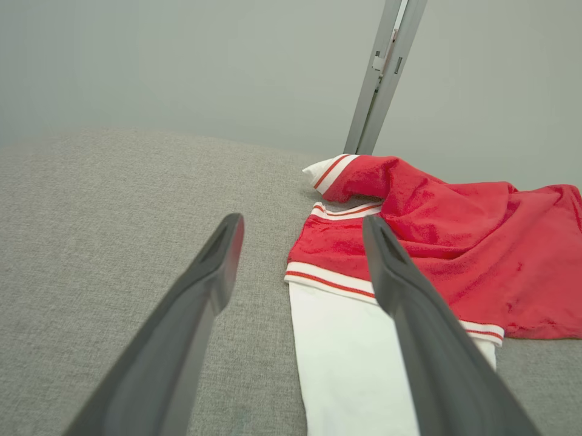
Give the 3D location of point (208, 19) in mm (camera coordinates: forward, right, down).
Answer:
(596, -174, -420)

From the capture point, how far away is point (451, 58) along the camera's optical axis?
61.8 cm

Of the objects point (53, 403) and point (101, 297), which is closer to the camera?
point (53, 403)

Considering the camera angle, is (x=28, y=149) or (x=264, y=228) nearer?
(x=264, y=228)

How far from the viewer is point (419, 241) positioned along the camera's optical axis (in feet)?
0.88

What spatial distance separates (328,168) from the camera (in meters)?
0.31

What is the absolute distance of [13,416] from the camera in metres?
0.14

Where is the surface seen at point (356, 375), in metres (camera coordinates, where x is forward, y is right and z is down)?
(0.185, 0.041, 0.098)

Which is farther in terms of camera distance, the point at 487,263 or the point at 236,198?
the point at 236,198

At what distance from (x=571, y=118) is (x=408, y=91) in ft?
1.38

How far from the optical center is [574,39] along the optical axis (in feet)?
1.90

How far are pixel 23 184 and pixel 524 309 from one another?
47.3cm

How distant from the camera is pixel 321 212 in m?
0.28

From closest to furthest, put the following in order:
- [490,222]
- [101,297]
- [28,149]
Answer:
[101,297] < [490,222] < [28,149]

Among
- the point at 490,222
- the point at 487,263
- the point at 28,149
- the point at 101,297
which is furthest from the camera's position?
the point at 28,149

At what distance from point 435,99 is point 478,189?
422mm

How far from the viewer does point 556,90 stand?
2.106ft

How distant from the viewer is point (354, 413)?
0.17m

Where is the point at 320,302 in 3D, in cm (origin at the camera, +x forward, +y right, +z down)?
(21.9, 2.2, 6.2)

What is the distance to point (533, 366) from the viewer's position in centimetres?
20.9

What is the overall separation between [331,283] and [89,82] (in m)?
0.78

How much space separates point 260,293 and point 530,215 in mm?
313

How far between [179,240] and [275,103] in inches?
21.12
